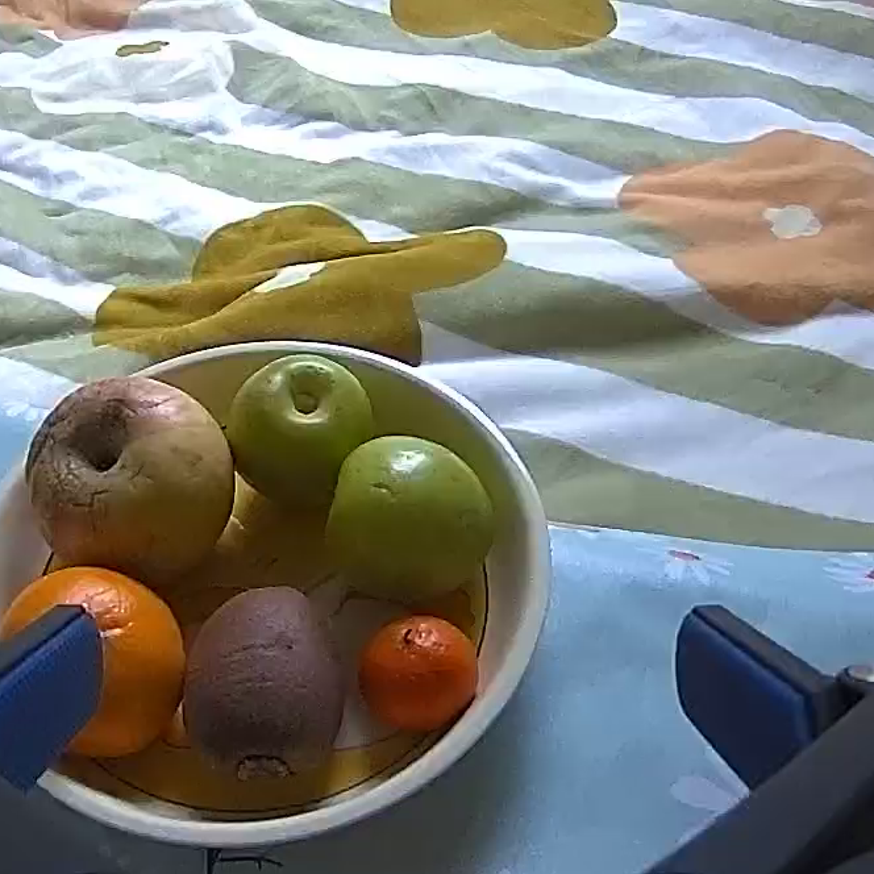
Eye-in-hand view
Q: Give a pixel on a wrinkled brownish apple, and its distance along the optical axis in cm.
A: (x=132, y=481), 30.2 centimetres
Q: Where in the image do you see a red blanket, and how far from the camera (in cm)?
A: not in the image
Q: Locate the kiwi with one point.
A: (x=263, y=674)
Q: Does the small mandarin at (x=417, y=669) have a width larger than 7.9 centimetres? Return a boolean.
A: false
